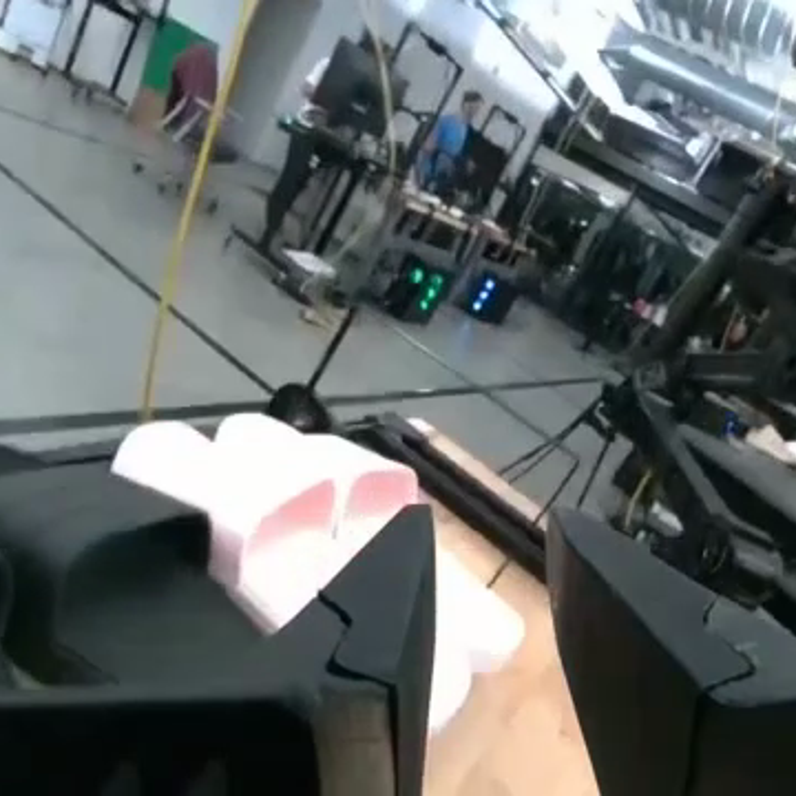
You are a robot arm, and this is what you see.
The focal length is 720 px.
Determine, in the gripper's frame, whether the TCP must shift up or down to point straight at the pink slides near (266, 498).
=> down
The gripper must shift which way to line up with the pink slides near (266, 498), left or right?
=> left
